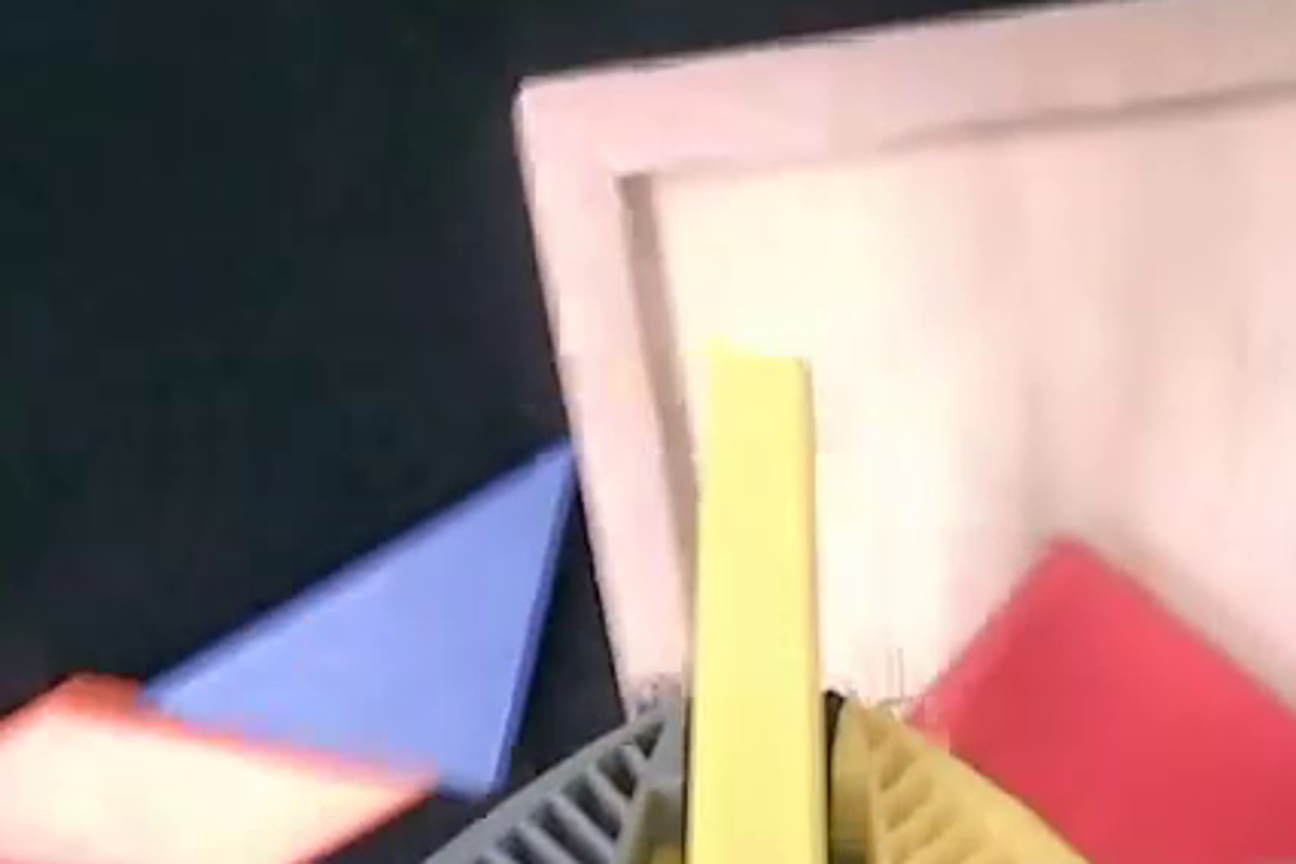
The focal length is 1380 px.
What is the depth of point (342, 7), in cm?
15.2
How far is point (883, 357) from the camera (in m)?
0.16
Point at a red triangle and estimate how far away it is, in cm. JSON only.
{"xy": [1133, 749], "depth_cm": 17.8}
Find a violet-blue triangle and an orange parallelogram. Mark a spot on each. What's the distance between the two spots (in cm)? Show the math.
Violet-blue triangle: at (418, 646), depth ~ 17.5 cm
Orange parallelogram: at (114, 795), depth ~ 18.4 cm
Difference in the image plane ~ 4.7 cm
Depth difference = 18.4 - 17.5 = 0.9 cm
Straight-line distance = sqrt(difference in the image plane**2 + depth difference**2) = sqrt(4.7**2 + 0.9**2) = 4.8 cm
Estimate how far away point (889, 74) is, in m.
0.15
